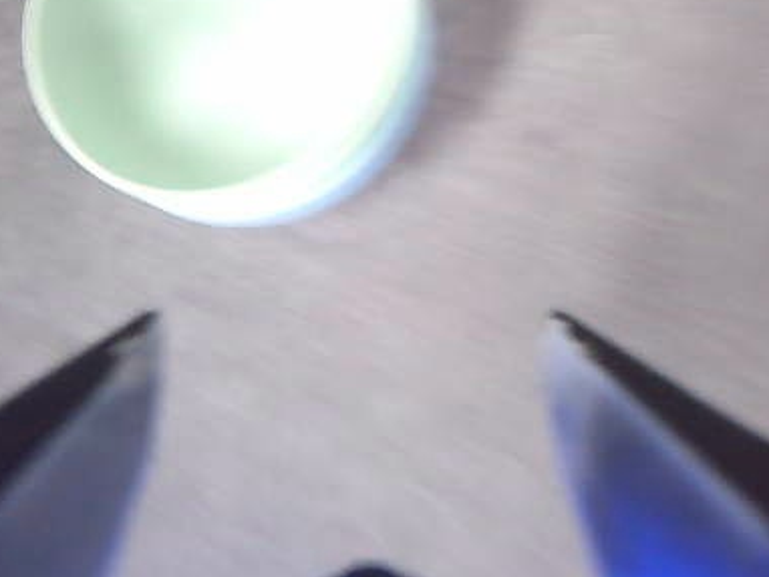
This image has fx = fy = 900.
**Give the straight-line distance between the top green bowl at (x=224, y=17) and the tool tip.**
Approximately 284 mm

